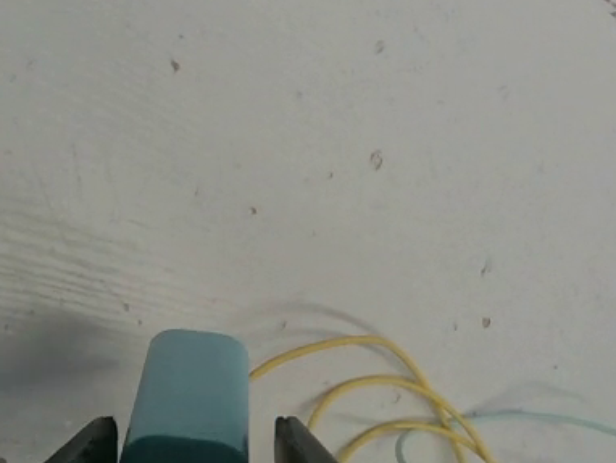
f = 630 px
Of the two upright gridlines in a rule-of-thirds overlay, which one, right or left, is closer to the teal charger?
left
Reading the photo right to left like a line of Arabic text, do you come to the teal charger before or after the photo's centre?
after
